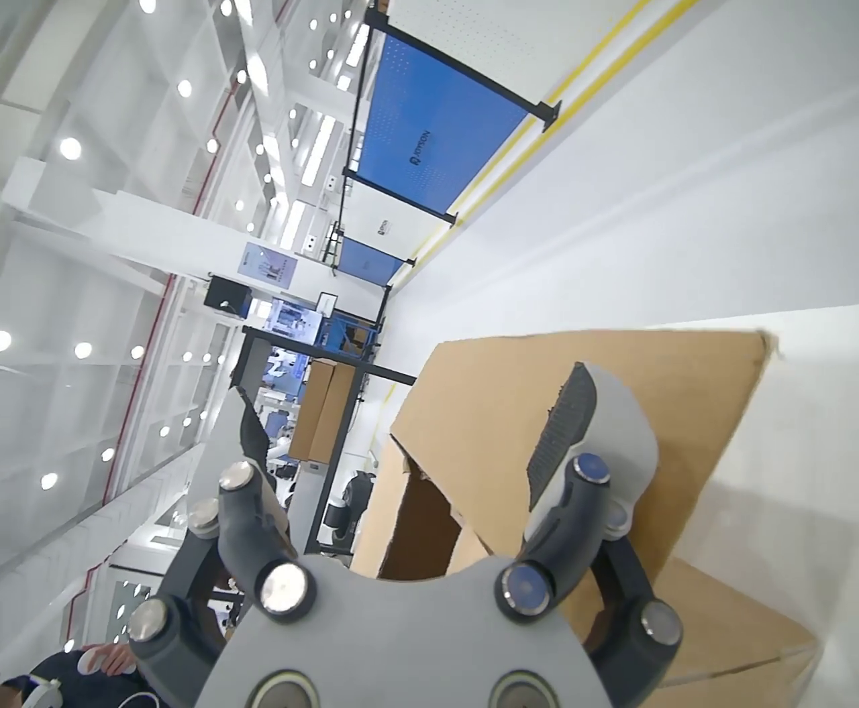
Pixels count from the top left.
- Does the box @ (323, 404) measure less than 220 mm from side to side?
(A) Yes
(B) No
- A
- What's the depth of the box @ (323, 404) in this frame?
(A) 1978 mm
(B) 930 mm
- B
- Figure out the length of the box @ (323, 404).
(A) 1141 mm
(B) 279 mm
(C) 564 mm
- B
